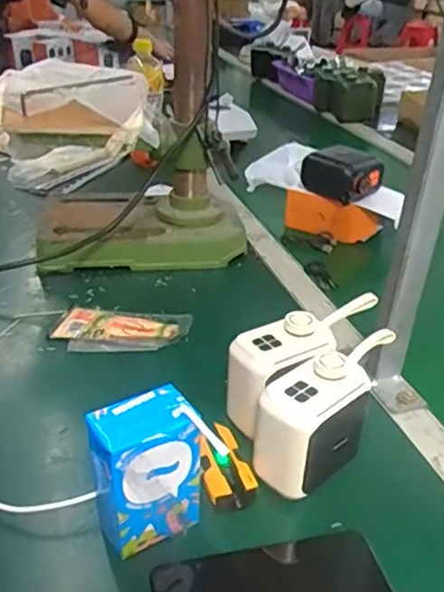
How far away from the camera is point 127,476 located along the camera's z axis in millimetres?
370

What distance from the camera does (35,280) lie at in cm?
77.7

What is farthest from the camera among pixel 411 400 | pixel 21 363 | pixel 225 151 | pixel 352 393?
pixel 225 151

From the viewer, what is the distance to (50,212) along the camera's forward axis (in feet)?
2.86

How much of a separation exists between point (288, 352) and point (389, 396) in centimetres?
15.0

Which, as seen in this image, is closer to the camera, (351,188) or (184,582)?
(184,582)

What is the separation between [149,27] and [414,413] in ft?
5.85

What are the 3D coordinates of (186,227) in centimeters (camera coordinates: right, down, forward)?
(-5.2, -9.9, 87.7)

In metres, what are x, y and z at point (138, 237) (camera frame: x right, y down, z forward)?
(-0.114, -0.079, 0.829)

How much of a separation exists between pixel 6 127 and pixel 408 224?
501 mm

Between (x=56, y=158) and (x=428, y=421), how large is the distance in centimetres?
84.0

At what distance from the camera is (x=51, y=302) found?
0.75 metres

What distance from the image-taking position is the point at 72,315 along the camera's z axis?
0.69 meters

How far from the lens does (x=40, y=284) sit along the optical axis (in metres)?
0.78

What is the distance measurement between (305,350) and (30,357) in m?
0.31

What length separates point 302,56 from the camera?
1.87 metres

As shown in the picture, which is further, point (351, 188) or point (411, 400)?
point (351, 188)

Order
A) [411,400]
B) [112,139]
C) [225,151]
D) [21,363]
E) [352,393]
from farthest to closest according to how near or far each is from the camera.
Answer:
[225,151] > [112,139] > [21,363] > [411,400] > [352,393]

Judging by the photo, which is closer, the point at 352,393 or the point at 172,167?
the point at 352,393

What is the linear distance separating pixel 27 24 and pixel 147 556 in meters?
2.30

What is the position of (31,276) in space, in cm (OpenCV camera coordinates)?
(-24.4, -2.4, 77.1)

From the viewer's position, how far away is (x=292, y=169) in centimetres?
102.4

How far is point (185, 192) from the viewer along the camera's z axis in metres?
0.86
